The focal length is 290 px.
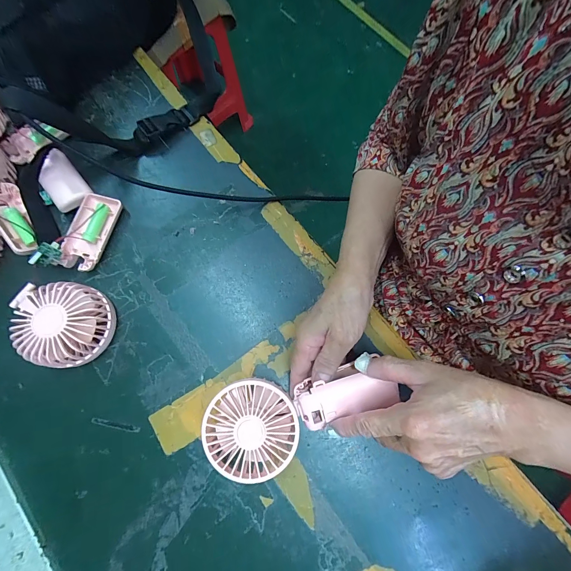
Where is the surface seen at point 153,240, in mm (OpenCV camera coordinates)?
(-163, -55, 360)

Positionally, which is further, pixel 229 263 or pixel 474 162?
pixel 229 263

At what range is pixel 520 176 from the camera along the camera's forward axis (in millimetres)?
194

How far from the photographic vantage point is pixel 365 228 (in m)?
0.294

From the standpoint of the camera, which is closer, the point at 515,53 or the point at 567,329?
the point at 515,53

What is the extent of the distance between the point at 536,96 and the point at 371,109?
1744mm

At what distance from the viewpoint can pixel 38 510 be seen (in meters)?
0.280

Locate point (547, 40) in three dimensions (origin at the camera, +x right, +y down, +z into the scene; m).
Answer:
(0.139, -0.130, 0.155)

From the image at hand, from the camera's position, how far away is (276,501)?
28.8 centimetres

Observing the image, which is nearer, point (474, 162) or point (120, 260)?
point (474, 162)

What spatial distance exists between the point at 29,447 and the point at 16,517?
0.058 metres

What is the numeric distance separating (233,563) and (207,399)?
0.483 feet

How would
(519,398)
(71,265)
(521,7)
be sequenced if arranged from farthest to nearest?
(71,265) > (519,398) > (521,7)

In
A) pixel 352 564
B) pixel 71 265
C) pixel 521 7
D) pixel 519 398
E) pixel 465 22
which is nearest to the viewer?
pixel 521 7

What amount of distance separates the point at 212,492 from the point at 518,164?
375 mm

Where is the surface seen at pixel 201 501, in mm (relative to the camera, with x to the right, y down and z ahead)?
(-82, 211, 286)

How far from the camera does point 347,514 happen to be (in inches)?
11.22

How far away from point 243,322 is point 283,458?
141 millimetres

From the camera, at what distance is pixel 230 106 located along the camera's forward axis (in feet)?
3.969

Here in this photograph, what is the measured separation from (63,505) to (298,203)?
1.106 meters

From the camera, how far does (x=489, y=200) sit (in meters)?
0.210

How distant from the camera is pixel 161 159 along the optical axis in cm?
39.4

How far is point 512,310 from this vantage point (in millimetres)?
224
